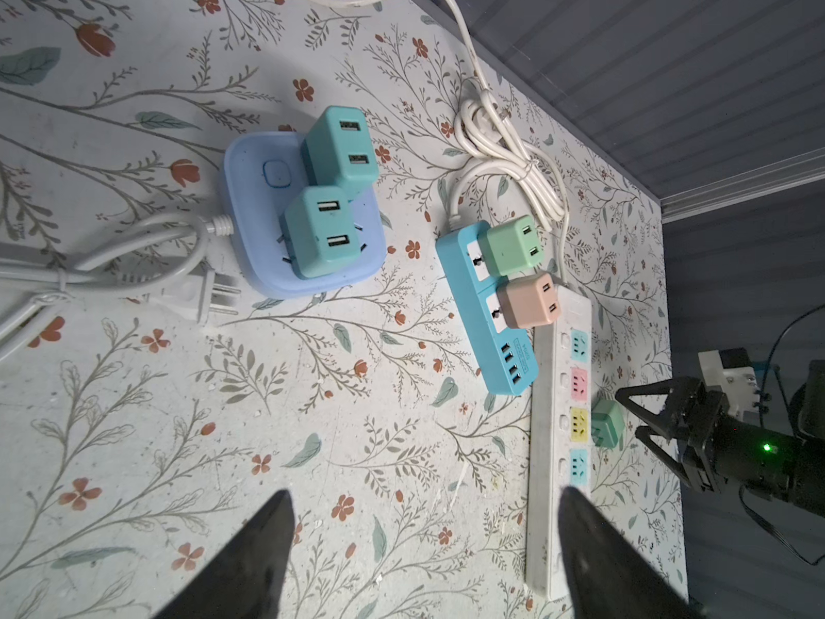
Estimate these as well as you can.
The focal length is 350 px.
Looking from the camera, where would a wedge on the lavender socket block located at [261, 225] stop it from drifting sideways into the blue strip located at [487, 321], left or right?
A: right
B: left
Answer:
A
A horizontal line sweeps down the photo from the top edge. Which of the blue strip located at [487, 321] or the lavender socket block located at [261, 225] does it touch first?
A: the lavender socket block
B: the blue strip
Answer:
A
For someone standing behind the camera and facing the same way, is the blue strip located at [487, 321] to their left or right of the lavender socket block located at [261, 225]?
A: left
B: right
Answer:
B
